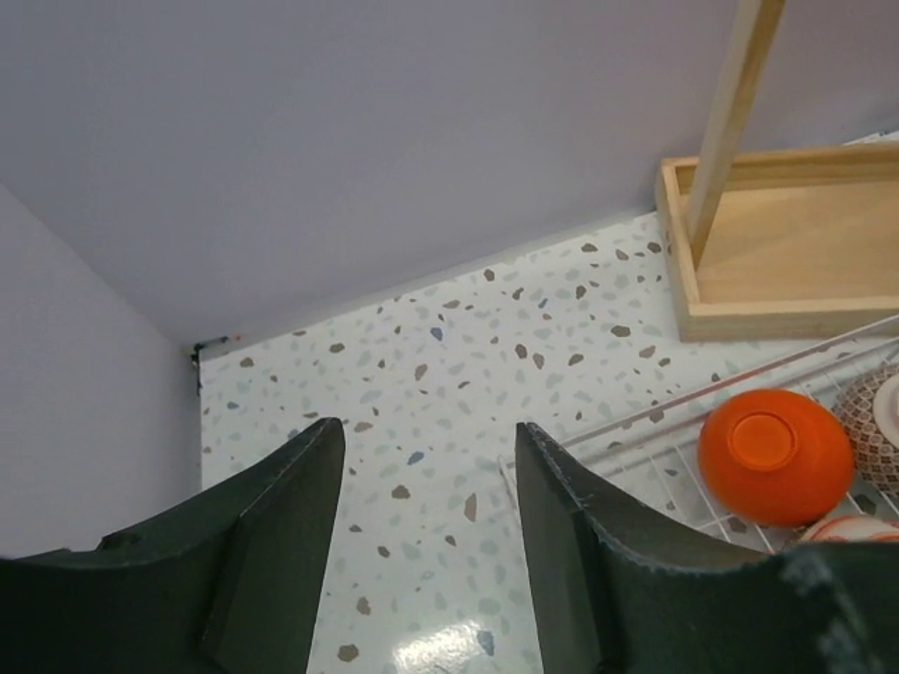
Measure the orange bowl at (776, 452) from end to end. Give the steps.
Real size ≈ 10.6 cm
Endpoints: (775, 389), (775, 525)
Size in the image = 525 − 389 = 136 px
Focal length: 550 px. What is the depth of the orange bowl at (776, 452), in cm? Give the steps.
Distance = focal length × real size / size in the image = 550 × 10.6 / 136 = 42.9 cm
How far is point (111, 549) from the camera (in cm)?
6.7
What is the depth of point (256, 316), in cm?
70.4
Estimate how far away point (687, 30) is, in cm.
54.3
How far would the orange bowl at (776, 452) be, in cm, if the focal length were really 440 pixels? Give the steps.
Distance = focal length × real size / size in the image = 440 × 10.6 / 136 = 34.3 cm
